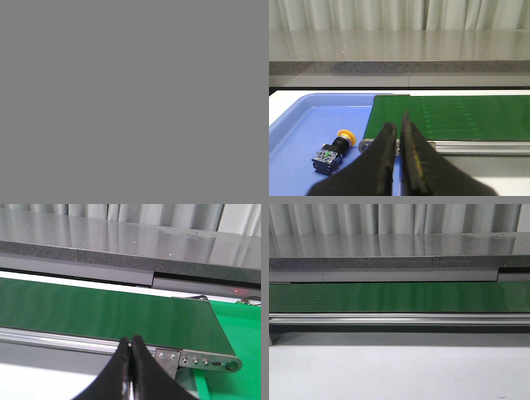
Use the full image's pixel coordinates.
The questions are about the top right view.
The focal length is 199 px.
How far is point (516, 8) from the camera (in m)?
1.058
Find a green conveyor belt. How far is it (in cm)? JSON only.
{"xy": [452, 116], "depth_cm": 36.1}
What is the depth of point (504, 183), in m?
0.309
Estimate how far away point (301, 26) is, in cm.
113.7
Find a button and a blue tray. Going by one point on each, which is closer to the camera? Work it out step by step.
Button: pixel (335, 151), depth ≈ 34.3 cm
Blue tray: pixel (293, 123), depth ≈ 45.3 cm
Depths: 34.3 < 45.3
Answer: button
